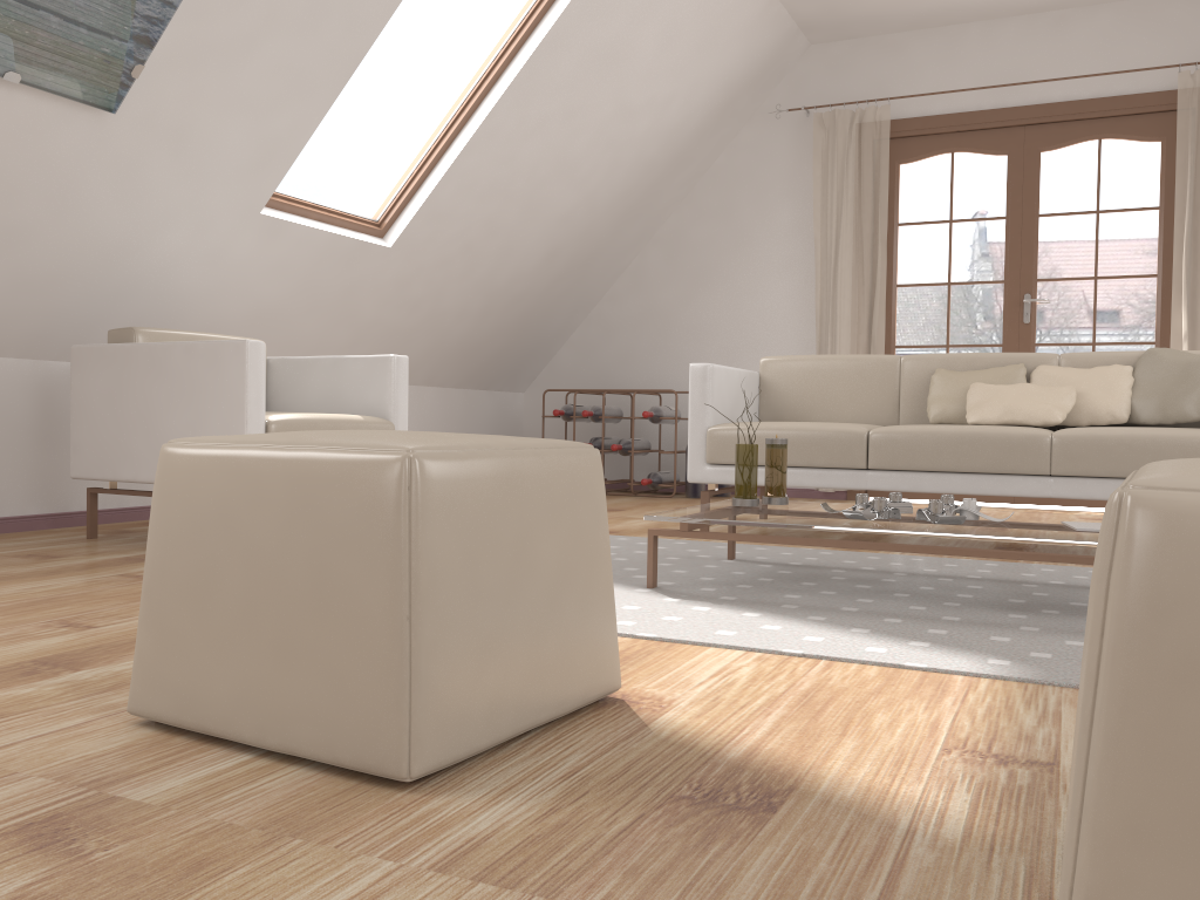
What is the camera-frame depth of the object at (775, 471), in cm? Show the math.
Edges: (776, 437), (776, 504)
True size parallel to the image plane ≈ 19.0 cm
Size in the image = 504 - 437 = 67 px
Focal length ≈ 1040 px
Distance = focal length × true size / size in the image = 1040 × 19.0 / 67 = 294.9 cm
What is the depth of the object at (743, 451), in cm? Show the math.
Edges: (743, 381), (755, 507)
True size parallel to the image plane ≈ 34.8 cm
Size in the image = √((755 - 743)² + (507 - 381)²) = 127 px
Distance = focal length × true size / size in the image = 1040 × 34.8 / 127 = 285.0 cm
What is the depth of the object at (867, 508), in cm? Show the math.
Edges: (840, 511), (901, 516)
True size parallel to the image plane ≈ 14.9 cm
Size in the image = √((901 - 840)² + (516 - 511)²) = 61 px
Distance = focal length × true size / size in the image = 1040 × 14.9 / 61 = 254.0 cm
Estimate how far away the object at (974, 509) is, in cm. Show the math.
Edges: (961, 501), (1010, 518)
True size parallel to the image plane ≈ 12.5 cm
Size in the image = √((1010 - 961)² + (518 - 501)²) = 52 px
Distance = focal length × true size / size in the image = 1040 × 12.5 / 52 = 250.0 cm
